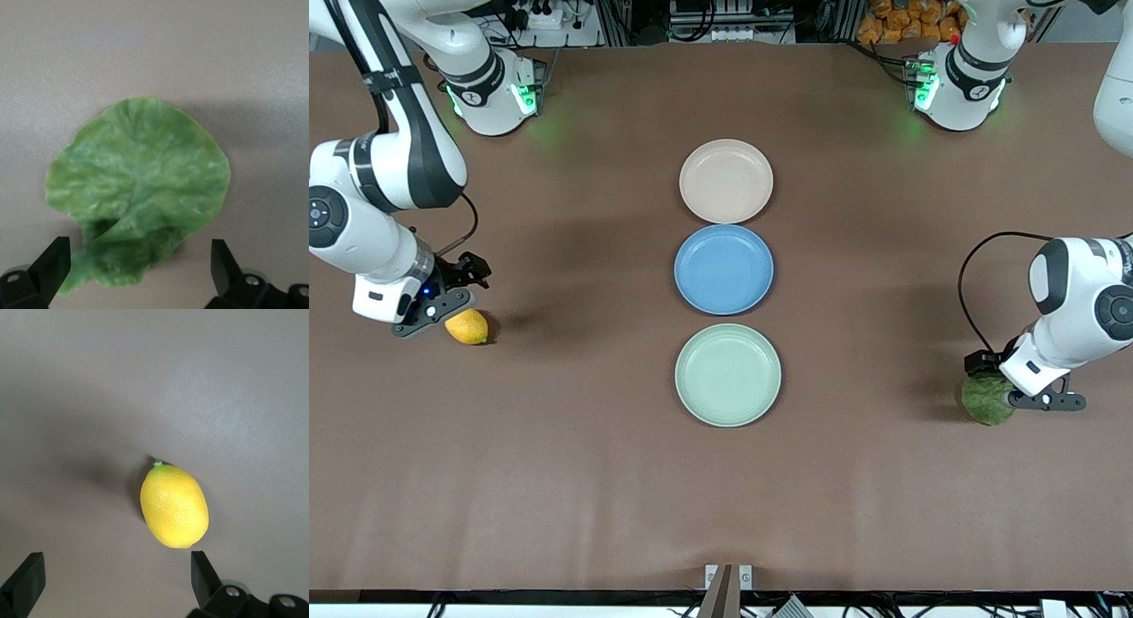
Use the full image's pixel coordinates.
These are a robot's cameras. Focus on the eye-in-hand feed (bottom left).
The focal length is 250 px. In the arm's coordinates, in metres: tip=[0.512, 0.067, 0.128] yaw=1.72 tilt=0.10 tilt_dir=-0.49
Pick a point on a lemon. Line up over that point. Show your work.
Lemon: pixel (175, 506)
Where the gripper would land: (130, 496)
Error right in the image ~ 0.045 m
Error up in the image ~ 0.007 m (measured parallel to the ground, though from here the point appears below the landing spot)
Image right, in the arm's axes = (cos(yaw), sin(yaw)) = (cos(1.72), sin(1.72)) = (-0.149, 0.989)
Image up, in the arm's axes = (-sin(yaw), cos(yaw)) = (-0.989, -0.149)
Move = error right * image right + error up * image up = 0.045 * (-0.149, 0.989) + 0.007 * (-0.989, -0.149) = (-0.014, 0.043) m
New position = tip + move = (0.512, 0.067) + (-0.014, 0.043) = (0.498, 0.110) m
Length of the move = sqrt((-0.014)**2 + 0.043**2) = 0.045 m
Lined up to begin with (within 0.02 m)? 0.045 >= 0.02, so no
